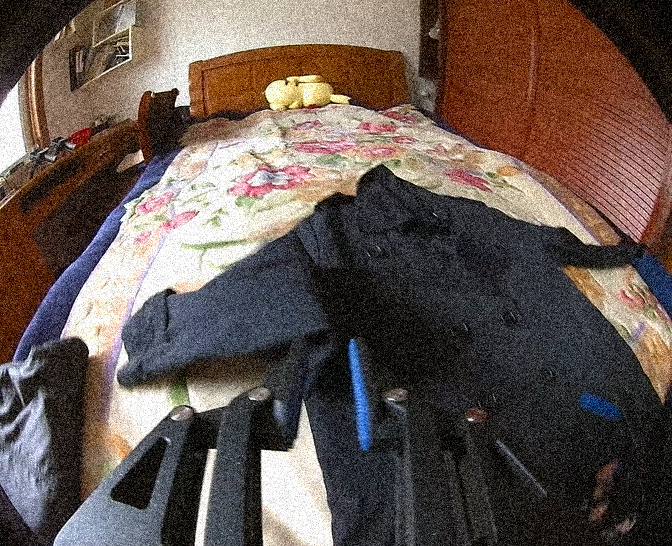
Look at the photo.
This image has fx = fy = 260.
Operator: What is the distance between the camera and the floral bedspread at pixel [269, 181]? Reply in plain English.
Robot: Looking through the camera, the floral bedspread at pixel [269, 181] is about 53.3 centimeters away.
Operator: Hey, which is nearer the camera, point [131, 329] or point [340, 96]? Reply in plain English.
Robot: Of point [340, 96] and point [131, 329], the one nearer the lens is point [131, 329].
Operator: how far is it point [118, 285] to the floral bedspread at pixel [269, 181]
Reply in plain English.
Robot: The estimated distance from the floral bedspread at pixel [269, 181] to point [118, 285] is 37.7 centimeters.
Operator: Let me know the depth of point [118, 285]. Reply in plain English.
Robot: The camera's distance to point [118, 285] comes out to 30.6 centimeters.
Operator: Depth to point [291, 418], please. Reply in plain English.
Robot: The z-distance from the camera to point [291, 418] is 7.0 centimeters.
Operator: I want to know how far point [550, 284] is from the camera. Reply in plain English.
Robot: Seen from the camera, point [550, 284] lies at a depth of 28.4 centimeters.
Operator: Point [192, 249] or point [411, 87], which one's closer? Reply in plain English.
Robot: Looking at point [411, 87] and point [192, 249], what sits nearer the lens is point [192, 249].
